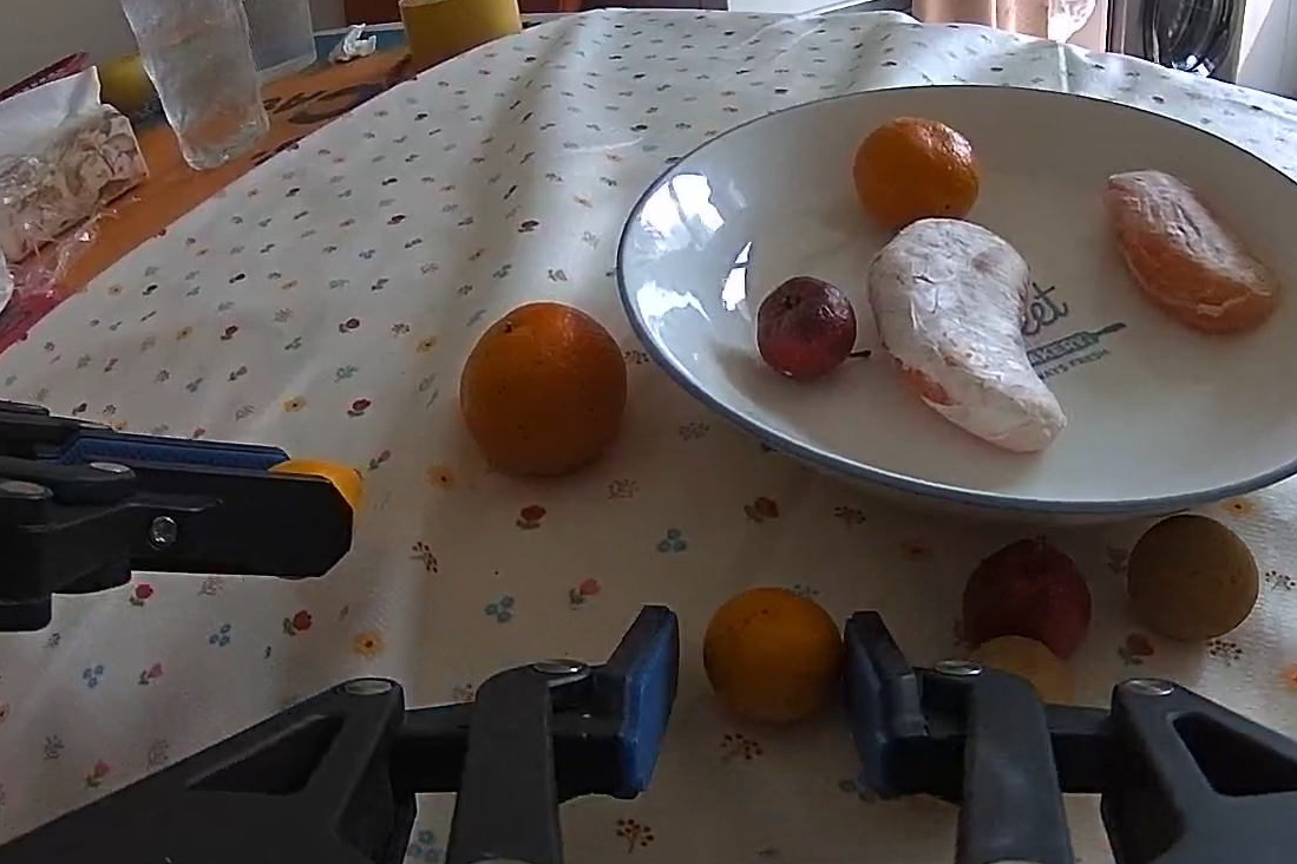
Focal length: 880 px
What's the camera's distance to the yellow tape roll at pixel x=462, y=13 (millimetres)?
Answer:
Approximately 508 mm.
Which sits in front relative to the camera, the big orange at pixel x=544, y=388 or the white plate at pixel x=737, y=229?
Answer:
Should be the big orange.
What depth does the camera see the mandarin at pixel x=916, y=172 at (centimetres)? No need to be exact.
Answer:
Estimated at 27 cm.
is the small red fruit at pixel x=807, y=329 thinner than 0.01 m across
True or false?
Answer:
false
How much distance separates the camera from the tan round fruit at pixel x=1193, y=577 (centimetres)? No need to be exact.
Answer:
Roughly 16 cm.
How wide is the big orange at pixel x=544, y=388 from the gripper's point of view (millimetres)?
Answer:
42 mm
